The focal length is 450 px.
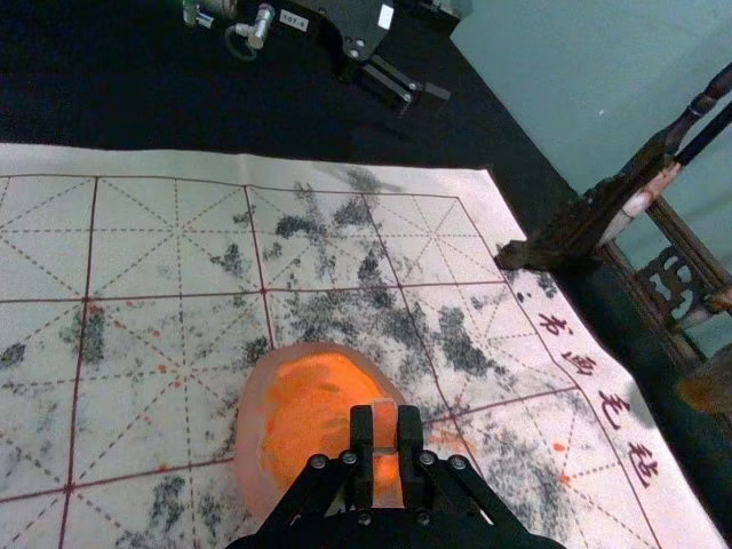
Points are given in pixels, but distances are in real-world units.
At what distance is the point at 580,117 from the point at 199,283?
0.43m

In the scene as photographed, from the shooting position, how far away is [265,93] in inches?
17.00

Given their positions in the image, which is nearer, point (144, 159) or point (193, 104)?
point (144, 159)

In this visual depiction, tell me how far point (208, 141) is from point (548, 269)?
30.3cm

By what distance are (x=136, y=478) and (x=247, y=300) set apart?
11.3 cm

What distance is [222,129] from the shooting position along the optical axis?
1.233 ft

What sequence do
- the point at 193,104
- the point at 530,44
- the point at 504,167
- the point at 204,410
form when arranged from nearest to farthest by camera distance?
the point at 204,410 < the point at 193,104 < the point at 504,167 < the point at 530,44

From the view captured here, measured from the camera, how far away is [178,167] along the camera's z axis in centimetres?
33.3

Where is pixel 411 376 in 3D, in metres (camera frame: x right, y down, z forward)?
(0.030, 0.063, 0.279)

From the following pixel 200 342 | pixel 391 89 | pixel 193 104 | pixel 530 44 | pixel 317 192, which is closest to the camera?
pixel 200 342

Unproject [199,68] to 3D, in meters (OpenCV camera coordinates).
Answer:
(-0.155, -0.196, 0.425)

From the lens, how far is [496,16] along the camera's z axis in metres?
0.60

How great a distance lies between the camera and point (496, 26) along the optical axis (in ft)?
1.97

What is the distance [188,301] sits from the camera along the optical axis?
26.5cm

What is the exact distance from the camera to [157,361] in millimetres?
237

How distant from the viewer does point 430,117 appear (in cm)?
50.3

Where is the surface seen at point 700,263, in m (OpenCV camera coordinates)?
(0.205, -0.007, 0.271)

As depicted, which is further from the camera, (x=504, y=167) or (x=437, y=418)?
(x=504, y=167)

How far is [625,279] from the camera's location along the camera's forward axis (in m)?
0.32

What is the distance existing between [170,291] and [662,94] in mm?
448

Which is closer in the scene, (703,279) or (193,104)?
(703,279)

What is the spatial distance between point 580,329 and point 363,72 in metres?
0.25

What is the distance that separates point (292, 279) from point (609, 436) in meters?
0.23
